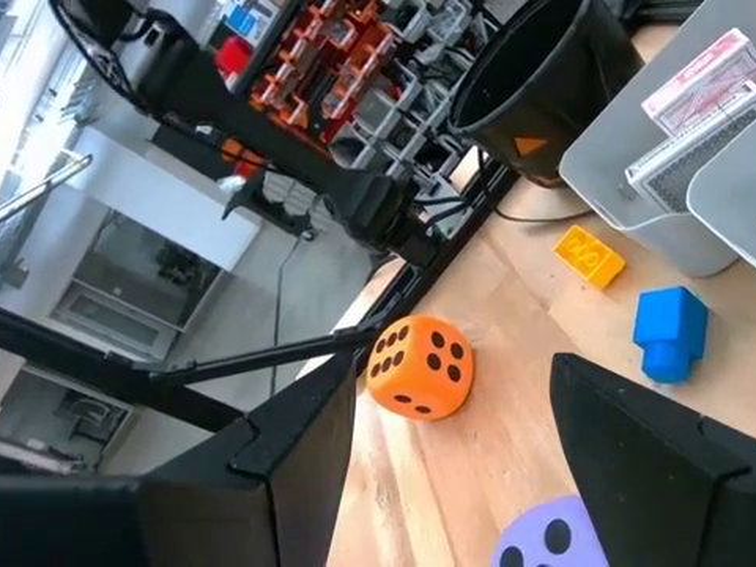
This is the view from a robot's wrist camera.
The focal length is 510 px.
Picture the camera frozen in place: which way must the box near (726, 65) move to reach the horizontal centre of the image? left
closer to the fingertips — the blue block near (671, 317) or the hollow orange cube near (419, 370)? the blue block
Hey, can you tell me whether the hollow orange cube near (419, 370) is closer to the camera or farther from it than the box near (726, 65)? farther
